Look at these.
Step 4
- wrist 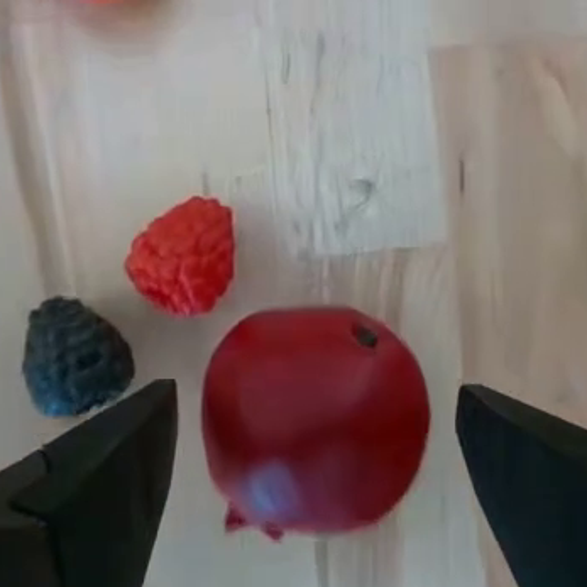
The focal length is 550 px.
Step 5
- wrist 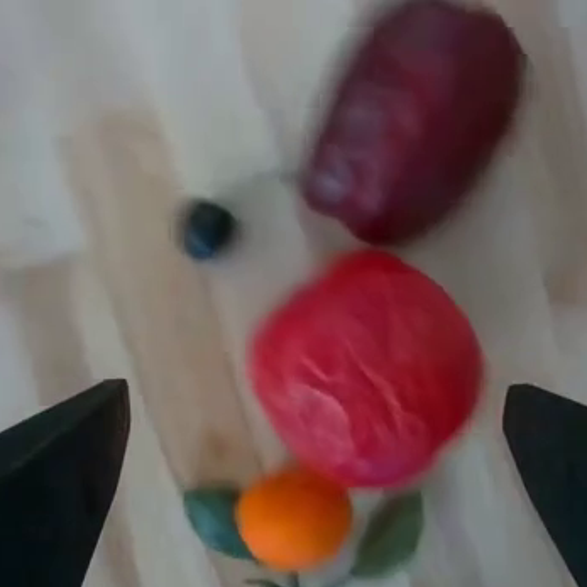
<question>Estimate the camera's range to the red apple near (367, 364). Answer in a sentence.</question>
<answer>From where the picture was taken, the red apple near (367, 364) is about 163 millimetres away.</answer>
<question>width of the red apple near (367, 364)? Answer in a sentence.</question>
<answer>To fit around the red apple near (367, 364), the fingers should spread 72 millimetres.</answer>
